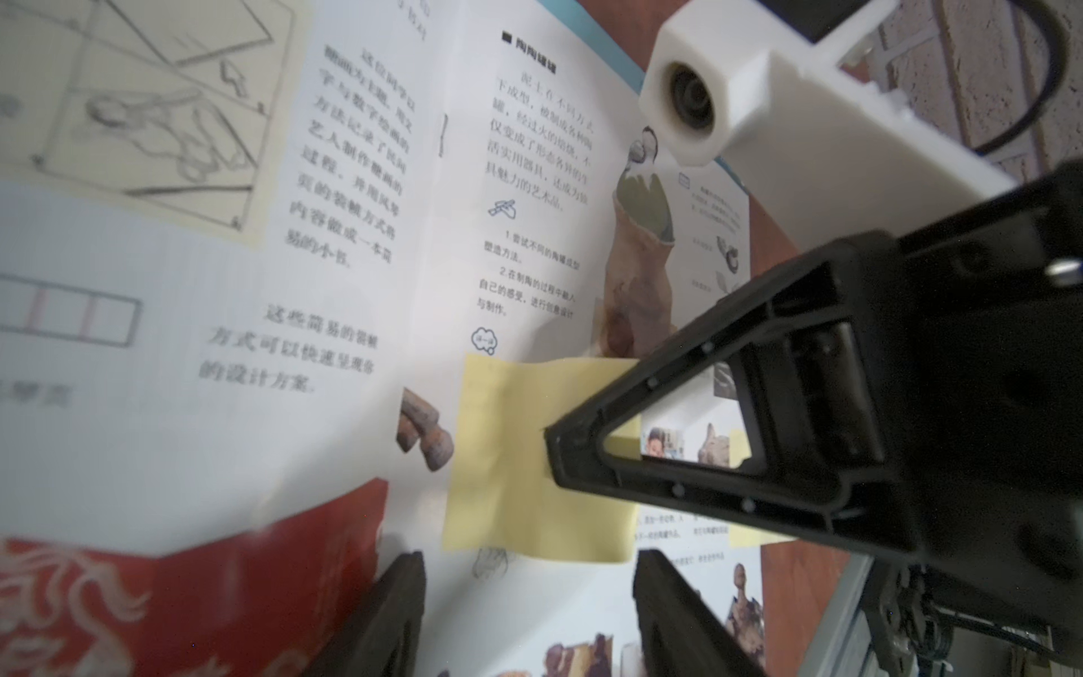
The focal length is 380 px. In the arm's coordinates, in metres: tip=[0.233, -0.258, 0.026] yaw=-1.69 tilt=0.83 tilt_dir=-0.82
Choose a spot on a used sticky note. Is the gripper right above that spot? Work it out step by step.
Used sticky note: pixel (510, 469)
Where the gripper would land: (508, 539)
Error right in the picture ≈ 0.001 m
Error up in the picture ≈ 0.017 m
Picture right, in the arm's axes = (cos(yaw), sin(yaw)) = (cos(-1.69), sin(-1.69)) = (-0.119, -0.993)
Picture up, in the arm's axes = (-sin(yaw), cos(yaw)) = (0.993, -0.119)
Move = error right · picture right + error up · picture up = 0.001 · (-0.119, -0.993) + 0.017 · (0.993, -0.119) = (0.017, -0.003) m
New position = tip + move = (0.233, -0.258) + (0.017, -0.003) = (0.250, -0.261) m
Distance to move = √(0.017² + (-0.003)²) = 0.017 m
Lined up (within 0.02 m)? 0.017 < 0.02, so yes
